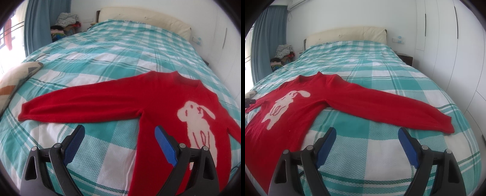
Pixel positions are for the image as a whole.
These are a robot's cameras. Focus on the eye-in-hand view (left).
From the camera, how far is the bedspread at (105,50), in mm? No need to be exact.
413
Give the depth of the point at (76,123) relative to the camera. Give it in mm. No need to be exact.
158
I want the one farther from the camera, the point at (165,93) or the point at (136,24).
point at (136,24)
I want to know how far the point at (134,47) is from the camera. Give it in mm. No need to be exact.
503
What is the depth value of the point at (149,57), in mm? No need to be exact.
388
Depth estimate for the point at (103,74), please. Give it in mm. No need to be exact.
266
depth from camera for the point at (178,96)
Give it in mm. No need to be exact.
225
